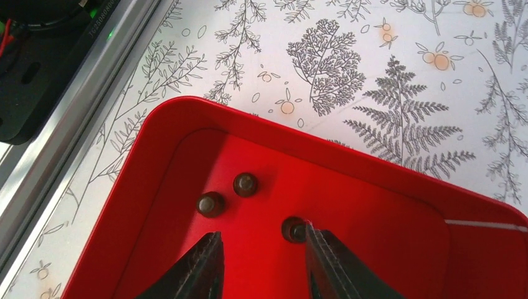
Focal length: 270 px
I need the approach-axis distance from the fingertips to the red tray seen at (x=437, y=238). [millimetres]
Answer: About 59 millimeters.
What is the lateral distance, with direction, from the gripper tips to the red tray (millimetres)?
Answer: 105 millimeters to the right.
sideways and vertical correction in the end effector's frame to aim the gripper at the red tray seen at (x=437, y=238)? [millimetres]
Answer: 105 millimeters to the right / 49 millimeters down.
